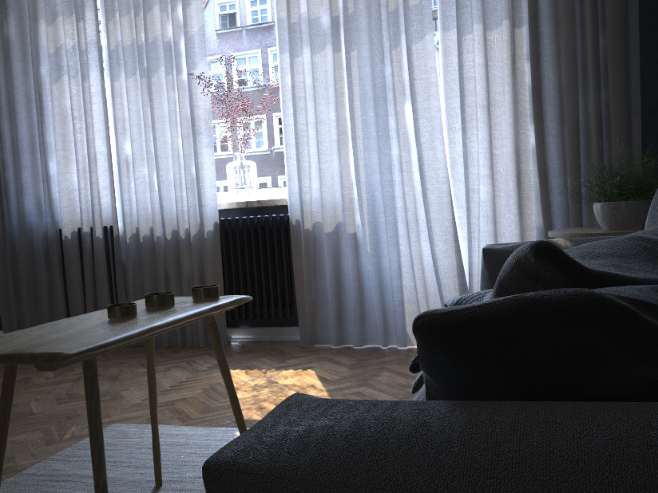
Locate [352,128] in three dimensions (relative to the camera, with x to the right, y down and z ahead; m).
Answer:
(0.12, -0.62, 3.75)

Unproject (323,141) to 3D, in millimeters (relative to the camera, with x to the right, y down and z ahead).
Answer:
(-28, -563, 3814)

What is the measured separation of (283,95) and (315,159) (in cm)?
40

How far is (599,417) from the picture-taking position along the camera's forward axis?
19.9 inches

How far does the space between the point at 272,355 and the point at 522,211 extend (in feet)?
4.91

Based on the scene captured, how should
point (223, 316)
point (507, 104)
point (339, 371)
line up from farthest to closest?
point (223, 316) > point (507, 104) > point (339, 371)

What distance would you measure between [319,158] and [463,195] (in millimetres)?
793

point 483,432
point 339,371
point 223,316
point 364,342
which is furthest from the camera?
point 223,316

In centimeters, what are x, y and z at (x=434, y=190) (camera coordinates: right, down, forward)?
(54, -29, 362)

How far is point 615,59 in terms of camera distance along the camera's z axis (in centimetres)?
334

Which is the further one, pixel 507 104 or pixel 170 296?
pixel 507 104

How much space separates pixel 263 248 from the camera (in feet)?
13.3

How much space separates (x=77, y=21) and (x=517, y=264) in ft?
13.3

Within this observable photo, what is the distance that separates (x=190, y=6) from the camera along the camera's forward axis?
13.1 ft

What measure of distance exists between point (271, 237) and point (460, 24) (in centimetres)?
153

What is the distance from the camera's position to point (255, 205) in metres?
4.14

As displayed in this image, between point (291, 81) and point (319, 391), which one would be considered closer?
point (319, 391)

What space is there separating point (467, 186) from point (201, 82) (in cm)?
162

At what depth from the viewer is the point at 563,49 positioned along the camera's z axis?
342cm

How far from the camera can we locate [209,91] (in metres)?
3.93

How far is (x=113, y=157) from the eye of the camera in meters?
4.25

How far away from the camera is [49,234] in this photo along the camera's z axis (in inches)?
175

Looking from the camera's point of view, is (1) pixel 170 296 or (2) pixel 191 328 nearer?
(1) pixel 170 296
